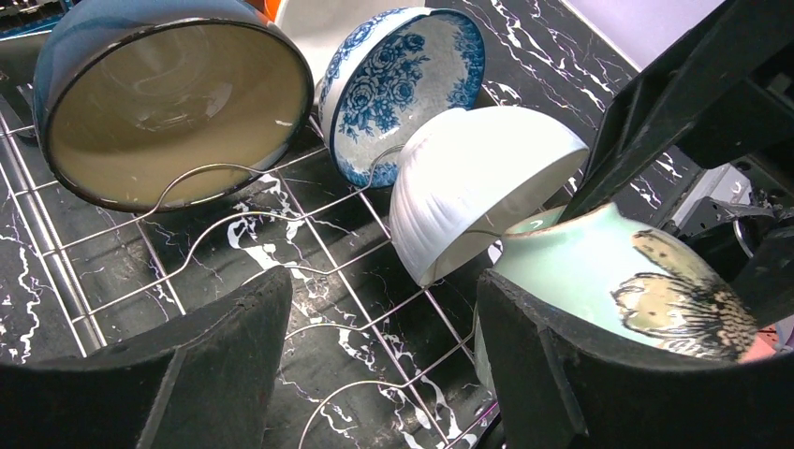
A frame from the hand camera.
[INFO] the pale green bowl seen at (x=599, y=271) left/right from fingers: Right: 0.084 m.
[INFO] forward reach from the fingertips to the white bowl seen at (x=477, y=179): 0.052 m.
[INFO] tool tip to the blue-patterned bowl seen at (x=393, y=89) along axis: 0.179 m.
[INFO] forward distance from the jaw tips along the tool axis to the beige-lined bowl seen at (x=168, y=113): 0.102 m.
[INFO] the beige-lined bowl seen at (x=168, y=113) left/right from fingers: Left: 0.116 m.
